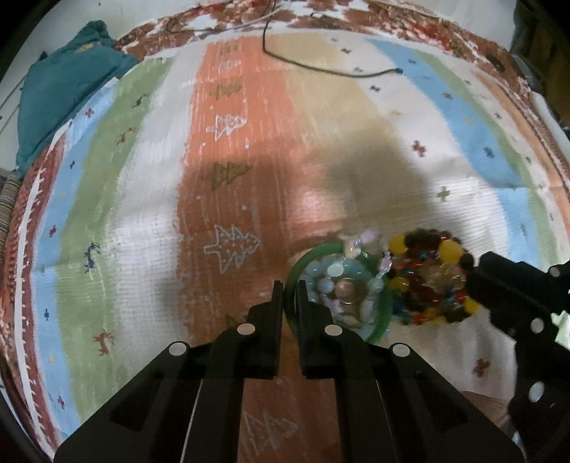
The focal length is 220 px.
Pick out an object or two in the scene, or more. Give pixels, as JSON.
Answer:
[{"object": "bracelet", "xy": [303, 264]}]

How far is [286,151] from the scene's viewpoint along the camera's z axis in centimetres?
17.9

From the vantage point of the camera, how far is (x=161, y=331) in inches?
4.97

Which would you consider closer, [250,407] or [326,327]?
[326,327]

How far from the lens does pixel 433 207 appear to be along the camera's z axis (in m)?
0.160

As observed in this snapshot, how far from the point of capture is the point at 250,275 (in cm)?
14.5

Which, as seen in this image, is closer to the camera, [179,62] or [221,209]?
[221,209]

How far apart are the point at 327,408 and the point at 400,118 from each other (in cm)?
28.0

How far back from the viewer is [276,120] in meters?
0.194

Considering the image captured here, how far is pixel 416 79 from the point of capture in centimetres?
23.8

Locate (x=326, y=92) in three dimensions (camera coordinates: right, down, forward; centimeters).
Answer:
(4.4, -16.5, 21.1)

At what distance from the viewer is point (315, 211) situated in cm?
16.1

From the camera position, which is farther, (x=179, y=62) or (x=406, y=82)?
(x=179, y=62)

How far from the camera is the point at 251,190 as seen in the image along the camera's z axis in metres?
0.164

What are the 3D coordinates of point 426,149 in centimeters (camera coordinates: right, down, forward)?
(14.3, -8.9, 18.1)

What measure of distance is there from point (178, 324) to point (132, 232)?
0.085 meters

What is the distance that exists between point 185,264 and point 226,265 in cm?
3.1

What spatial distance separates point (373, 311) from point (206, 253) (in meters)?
0.124
